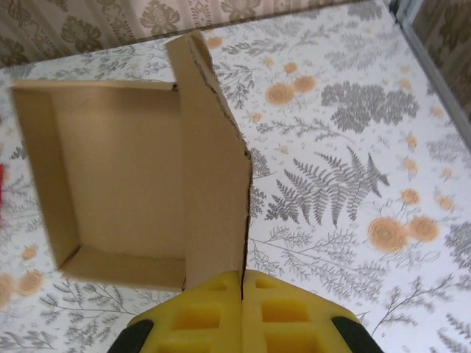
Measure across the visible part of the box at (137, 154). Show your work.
Actual size ≈ 21.0 cm
Endpoints: (119, 81), (172, 289)
Size in the image = √((172 - 119)² + (289 - 81)²) = 215 px
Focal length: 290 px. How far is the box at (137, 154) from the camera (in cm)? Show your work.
Depth = focal length × actual size / size in the image = 290 × 21.0 / 215 = 28.3 cm
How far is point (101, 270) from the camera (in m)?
0.311
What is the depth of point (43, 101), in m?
0.256
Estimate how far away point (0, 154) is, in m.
0.431
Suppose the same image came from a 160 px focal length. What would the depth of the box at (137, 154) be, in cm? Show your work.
Depth = focal length × actual size / size in the image = 160 × 21.0 / 215 = 15.6 cm
